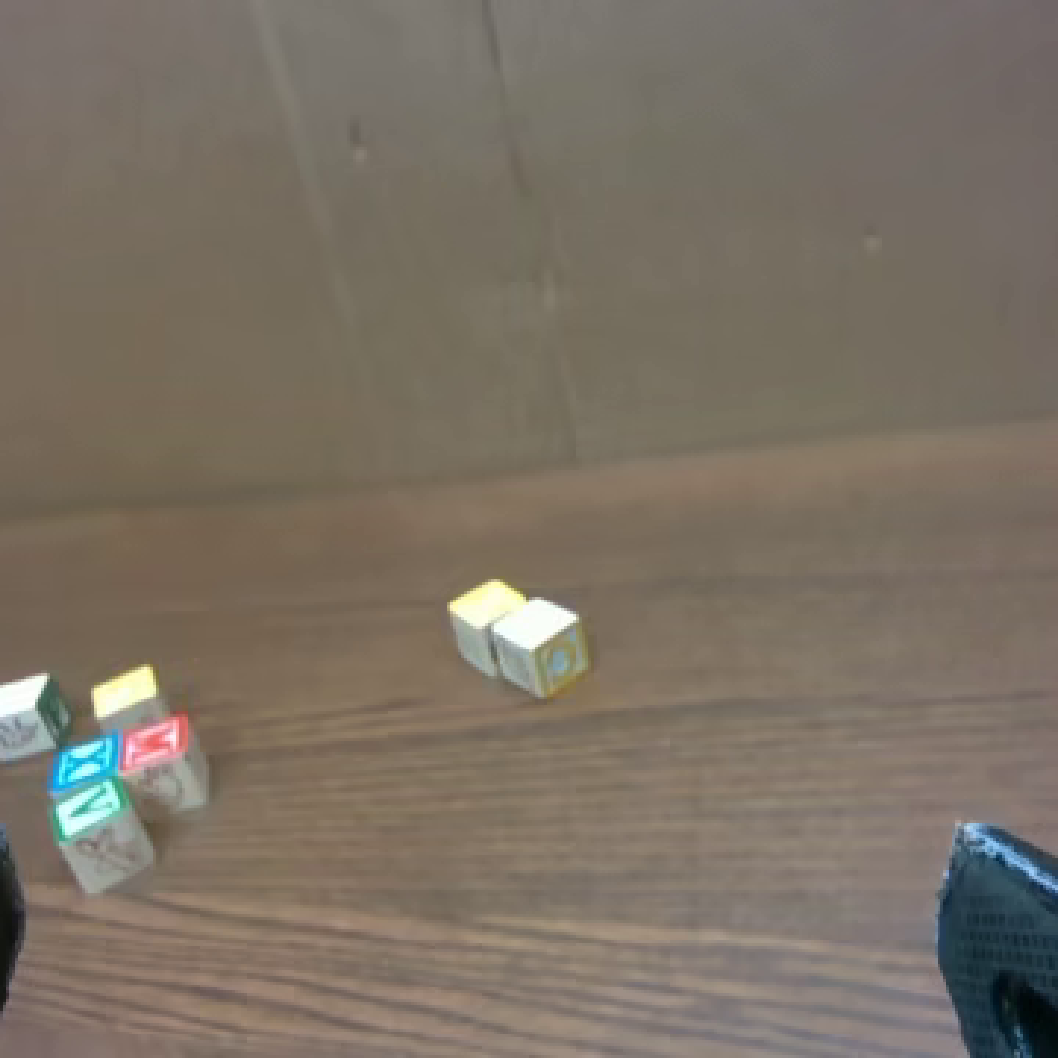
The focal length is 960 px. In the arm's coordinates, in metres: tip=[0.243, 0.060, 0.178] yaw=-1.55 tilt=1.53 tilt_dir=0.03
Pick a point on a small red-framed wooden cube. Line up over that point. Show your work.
Small red-framed wooden cube: pixel (166, 765)
Spot straight below the gripper: below the image
Offset right in the image ≈ -0.177 m
Offset up in the image ≈ 0.248 m
Image right, in the arm's axes = (cos(yaw), sin(yaw)) = (cos(-1.55), sin(-1.55)) = (0.021, -1.000)
Image up, in the arm's axes = (-sin(yaw), cos(yaw)) = (1.000, 0.021)
Move = offset right · image right + offset up · image up = -0.177 · (0.021, -1.000) + 0.248 · (1.000, 0.021) = (0.244, 0.182) m
Goal = tip + move = (0.243, 0.060) + (0.244, 0.182) = (0.487, 0.242) m
Length of the move = √(0.244² + 0.182²) = 0.304 m
Lined up to begin with (within 0.02 m)? 0.304 ≥ 0.02, so no
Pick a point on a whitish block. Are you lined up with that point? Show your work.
Whitish block: pixel (101, 833)
Spot straight below the gripper: below the image
Offset right in the image ≈ -0.195 m
Offset up in the image ≈ 0.214 m
Image right, in the arm's axes = (cos(yaw), sin(yaw)) = (cos(-1.55), sin(-1.55)) = (0.021, -1.000)
Image up, in the arm's axes = (-sin(yaw), cos(yaw)) = (1.000, 0.021)
Move = offset right · image right + offset up · image up = -0.195 · (0.021, -1.000) + 0.214 · (1.000, 0.021) = (0.210, 0.199) m
Goal = tip + move = (0.243, 0.060) + (0.210, 0.199) = (0.453, 0.259) m
Length of the move = √(0.210² + 0.199²) = 0.289 m
Lined up (within 0.02 m)? 0.289 ≥ 0.02, so no
